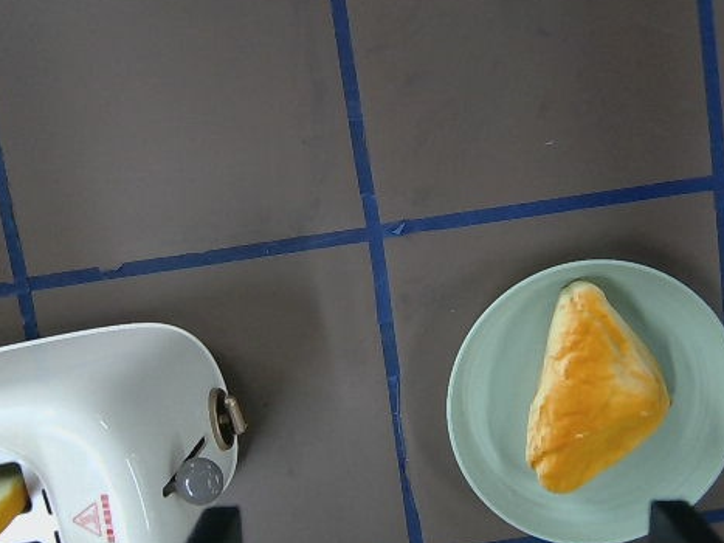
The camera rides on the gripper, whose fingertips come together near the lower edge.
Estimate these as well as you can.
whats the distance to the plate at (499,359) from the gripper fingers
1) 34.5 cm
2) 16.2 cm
1

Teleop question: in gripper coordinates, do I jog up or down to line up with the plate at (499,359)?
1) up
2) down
2

